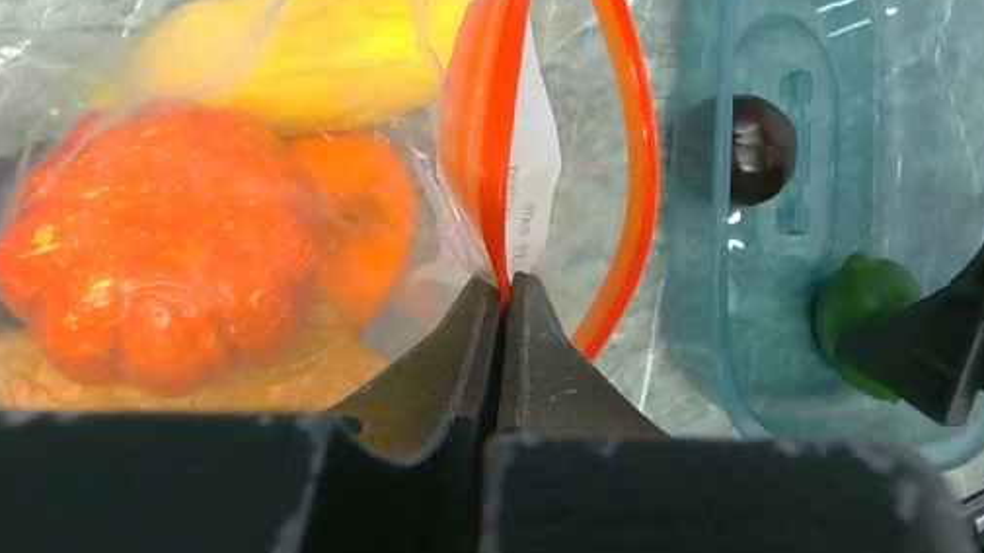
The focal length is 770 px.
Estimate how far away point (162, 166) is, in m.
0.21
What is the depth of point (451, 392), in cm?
8.7
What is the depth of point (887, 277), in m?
0.45
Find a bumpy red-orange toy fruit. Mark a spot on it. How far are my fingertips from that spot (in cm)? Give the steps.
Where the fingertips would meet: pixel (512, 288), depth ≈ 14.9 cm
Bumpy red-orange toy fruit: pixel (152, 256), depth ≈ 19.9 cm
Forward = object depth - fingertip depth = 19.9 - 14.9 = 5.0 cm
Right of the fingertips ≈ -9.6 cm
Down from the fingertips ≈ -0.2 cm
Distance = √(forward² + right² + down²) = √(5.0² + (-9.6)² + (-0.2)²) = 10.8 cm
